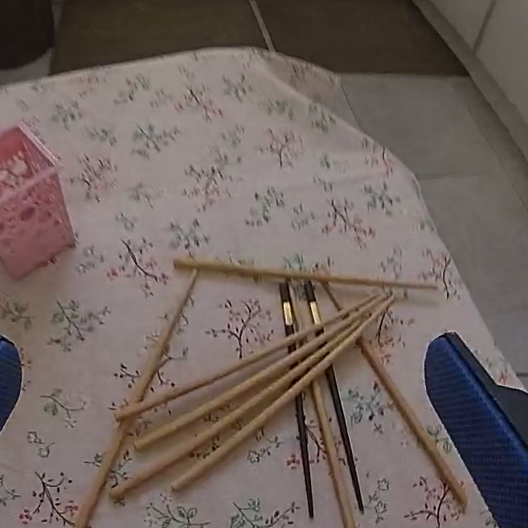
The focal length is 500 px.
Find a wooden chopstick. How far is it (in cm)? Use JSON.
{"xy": [179, 263], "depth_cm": 43.5}
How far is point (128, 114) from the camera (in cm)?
54.6
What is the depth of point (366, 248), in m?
0.457
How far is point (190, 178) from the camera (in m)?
0.503
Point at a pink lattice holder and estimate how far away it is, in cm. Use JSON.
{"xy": [10, 173], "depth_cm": 42.0}
